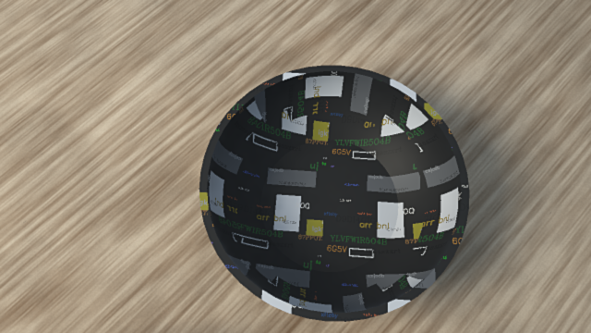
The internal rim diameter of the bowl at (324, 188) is 118 millimeters.
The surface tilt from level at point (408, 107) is 77°.
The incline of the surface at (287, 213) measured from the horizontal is 0°.
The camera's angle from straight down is 21°.
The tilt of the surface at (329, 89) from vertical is 24°.
